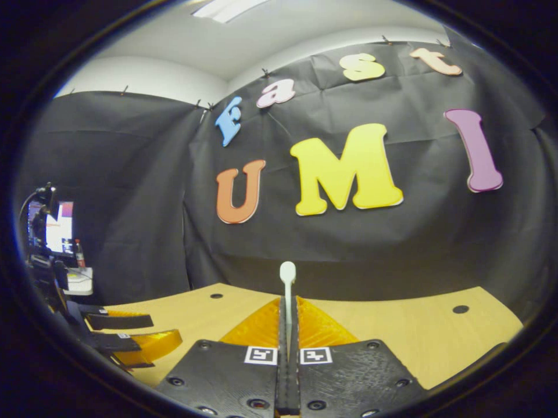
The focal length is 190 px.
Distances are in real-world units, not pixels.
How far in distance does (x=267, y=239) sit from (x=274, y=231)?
0.049m

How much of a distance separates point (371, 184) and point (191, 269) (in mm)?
1162

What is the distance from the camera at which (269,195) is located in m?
0.749

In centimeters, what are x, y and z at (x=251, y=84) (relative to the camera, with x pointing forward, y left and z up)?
(98.7, 19.9, 94.7)

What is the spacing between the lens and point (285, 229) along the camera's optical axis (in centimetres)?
67.5

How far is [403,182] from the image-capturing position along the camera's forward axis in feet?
1.468

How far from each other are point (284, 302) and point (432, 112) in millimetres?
716

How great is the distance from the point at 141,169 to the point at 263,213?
0.963 m

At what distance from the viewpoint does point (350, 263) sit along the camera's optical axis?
0.523 meters

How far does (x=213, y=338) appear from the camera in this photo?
0.357m

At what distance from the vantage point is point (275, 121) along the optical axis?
80.1 centimetres

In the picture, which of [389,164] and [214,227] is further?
[214,227]

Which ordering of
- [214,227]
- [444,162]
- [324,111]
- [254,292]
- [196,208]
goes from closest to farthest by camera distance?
[444,162]
[324,111]
[254,292]
[214,227]
[196,208]

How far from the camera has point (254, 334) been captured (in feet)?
0.279

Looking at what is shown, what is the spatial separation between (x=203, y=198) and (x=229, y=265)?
48.7 cm

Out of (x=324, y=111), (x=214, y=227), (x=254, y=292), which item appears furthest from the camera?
(x=214, y=227)

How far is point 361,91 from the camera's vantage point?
55.9 cm

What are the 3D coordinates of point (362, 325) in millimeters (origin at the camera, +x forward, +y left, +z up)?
(371, -216, -351)

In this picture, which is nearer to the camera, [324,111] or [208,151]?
[324,111]

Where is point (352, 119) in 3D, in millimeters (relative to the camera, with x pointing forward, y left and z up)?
(571, -258, 372)

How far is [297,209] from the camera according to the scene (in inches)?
25.87

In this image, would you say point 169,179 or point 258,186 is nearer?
point 258,186

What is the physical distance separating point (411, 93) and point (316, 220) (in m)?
0.667
